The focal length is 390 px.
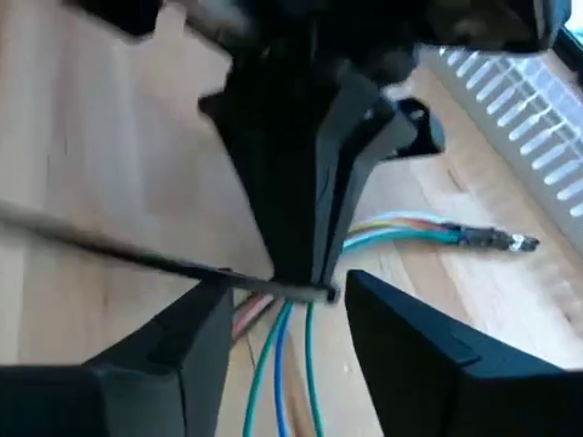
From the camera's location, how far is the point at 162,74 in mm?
218

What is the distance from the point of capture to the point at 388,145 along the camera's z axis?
0.161 meters

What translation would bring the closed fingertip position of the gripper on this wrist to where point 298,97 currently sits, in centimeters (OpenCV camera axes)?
(0.1, -5.8, 1.9)

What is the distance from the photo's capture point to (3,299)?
126mm

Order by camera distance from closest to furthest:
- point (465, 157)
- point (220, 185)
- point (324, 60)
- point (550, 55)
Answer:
point (324, 60), point (220, 185), point (465, 157), point (550, 55)

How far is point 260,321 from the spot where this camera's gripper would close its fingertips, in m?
0.060

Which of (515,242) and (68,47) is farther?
(515,242)

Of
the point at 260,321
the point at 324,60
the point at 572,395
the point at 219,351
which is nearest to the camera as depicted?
the point at 572,395

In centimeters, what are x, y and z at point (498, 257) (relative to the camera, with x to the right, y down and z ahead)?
(12.7, 2.4, 25.6)

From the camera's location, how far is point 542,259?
10.77 inches

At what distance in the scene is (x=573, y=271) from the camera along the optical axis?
0.281 metres

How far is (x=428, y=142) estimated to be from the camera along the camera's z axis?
0.197 m

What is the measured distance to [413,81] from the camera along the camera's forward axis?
13.16 inches

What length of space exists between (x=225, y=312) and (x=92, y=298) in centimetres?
8.2

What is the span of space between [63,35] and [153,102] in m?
0.063

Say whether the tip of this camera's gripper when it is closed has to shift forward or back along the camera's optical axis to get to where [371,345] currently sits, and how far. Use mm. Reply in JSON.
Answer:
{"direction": "back", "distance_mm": 19}

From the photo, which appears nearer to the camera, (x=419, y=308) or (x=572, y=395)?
(x=572, y=395)

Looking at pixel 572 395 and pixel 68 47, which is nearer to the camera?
pixel 572 395

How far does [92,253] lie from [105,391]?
0.429 feet

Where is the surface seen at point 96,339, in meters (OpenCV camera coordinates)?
(-0.069, 0.043, 0.133)

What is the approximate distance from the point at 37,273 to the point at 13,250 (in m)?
0.013

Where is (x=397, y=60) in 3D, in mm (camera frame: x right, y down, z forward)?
(38, -57, 145)

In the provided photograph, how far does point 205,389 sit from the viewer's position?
69 mm

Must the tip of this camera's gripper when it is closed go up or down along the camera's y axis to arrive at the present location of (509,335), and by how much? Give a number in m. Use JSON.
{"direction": "down", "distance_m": 0.044}

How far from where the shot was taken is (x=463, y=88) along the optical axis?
1.118 ft

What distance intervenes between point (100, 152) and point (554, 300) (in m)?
0.273

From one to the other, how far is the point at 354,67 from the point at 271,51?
2.7cm
